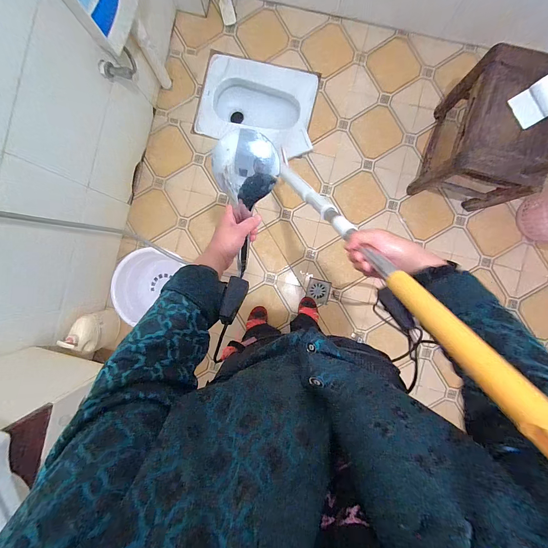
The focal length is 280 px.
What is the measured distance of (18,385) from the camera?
0.87 meters

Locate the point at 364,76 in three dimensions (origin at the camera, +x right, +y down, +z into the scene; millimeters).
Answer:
(399, -868, 1242)

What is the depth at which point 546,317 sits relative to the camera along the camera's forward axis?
1182 millimetres

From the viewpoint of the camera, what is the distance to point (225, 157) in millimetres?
475

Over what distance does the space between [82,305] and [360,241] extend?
3.516ft

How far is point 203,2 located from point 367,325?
154.6 cm

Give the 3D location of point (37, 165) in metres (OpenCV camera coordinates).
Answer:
(-0.654, -0.301, 0.783)

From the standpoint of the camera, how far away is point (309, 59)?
125.1 centimetres

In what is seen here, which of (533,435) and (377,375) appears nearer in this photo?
(533,435)

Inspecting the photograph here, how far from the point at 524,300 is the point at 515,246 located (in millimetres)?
233

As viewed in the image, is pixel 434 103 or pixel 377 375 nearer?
pixel 377 375

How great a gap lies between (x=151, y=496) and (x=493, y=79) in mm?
1287

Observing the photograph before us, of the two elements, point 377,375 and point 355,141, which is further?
point 355,141

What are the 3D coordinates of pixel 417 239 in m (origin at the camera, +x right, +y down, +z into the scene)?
(0.647, -0.157, 1.278)

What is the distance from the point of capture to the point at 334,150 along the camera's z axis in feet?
4.09

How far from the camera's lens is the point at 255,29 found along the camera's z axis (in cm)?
126.2

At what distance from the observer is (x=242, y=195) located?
0.50 m

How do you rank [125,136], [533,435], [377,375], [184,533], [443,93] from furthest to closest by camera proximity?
[443,93] > [125,136] > [377,375] > [533,435] > [184,533]

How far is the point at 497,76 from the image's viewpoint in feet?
2.90

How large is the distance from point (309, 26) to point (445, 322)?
4.901 feet

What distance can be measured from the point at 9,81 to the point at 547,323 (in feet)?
6.46

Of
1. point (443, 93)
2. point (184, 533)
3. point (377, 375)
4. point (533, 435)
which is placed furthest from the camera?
point (443, 93)

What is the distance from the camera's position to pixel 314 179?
1.26 m
